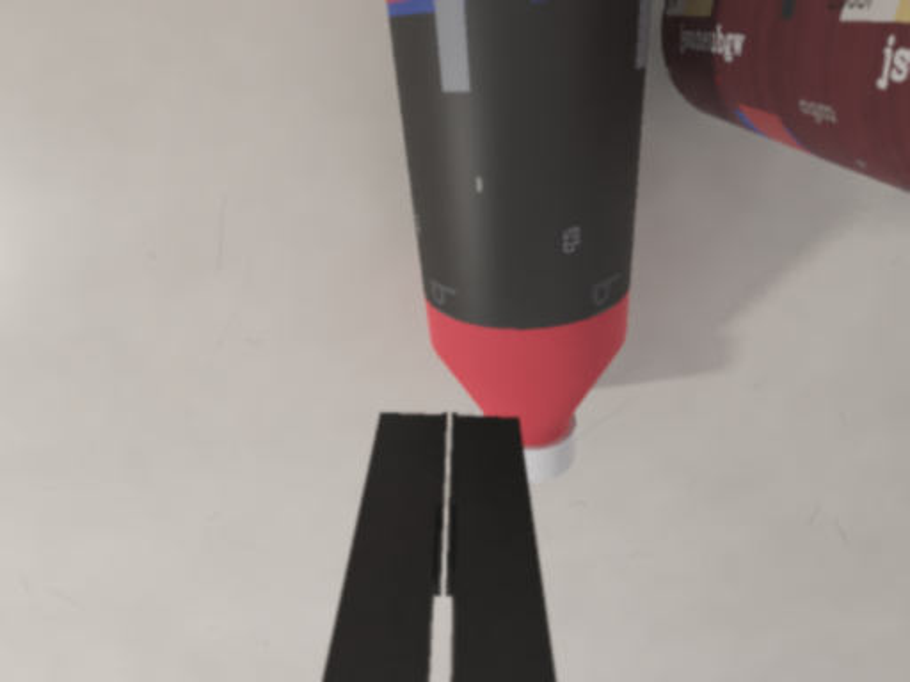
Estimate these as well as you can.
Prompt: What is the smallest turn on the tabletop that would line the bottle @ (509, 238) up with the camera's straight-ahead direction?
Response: ~2°.

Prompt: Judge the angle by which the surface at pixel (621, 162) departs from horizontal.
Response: ~43°.

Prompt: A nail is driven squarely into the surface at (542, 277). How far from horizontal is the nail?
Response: ~89°.

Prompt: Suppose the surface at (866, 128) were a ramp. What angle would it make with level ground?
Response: ~90°.

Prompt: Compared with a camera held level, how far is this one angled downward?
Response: ~60°.

